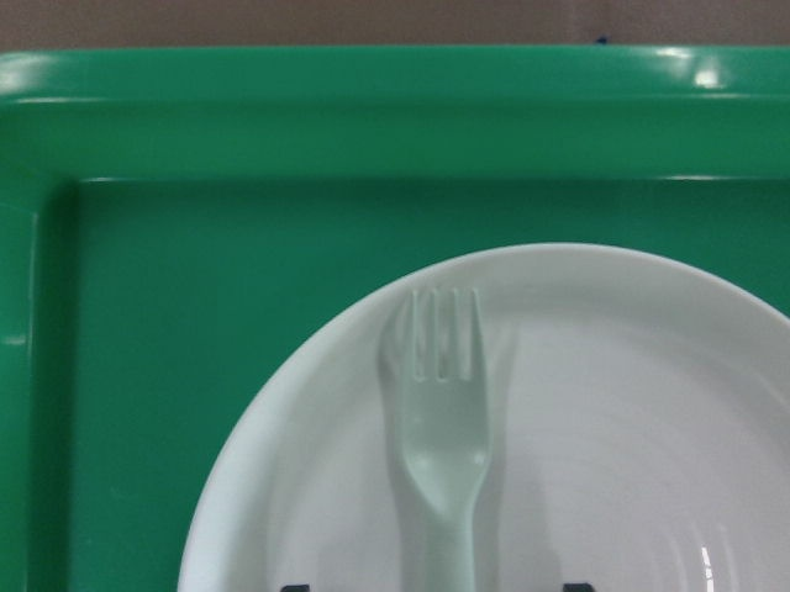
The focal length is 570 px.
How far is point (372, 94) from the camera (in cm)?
13.8
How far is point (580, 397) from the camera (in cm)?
15.4
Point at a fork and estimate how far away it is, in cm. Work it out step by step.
Position in the image: (442, 443)
Endpoints: (396, 440), (489, 440)
Apparent span = 489 - 396 = 93 px
Real span ≈ 2.4 cm
Distance = focal length * real span / apparent span = 570 * 2.4 / 93 = 14.7 cm
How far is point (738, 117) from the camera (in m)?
0.143
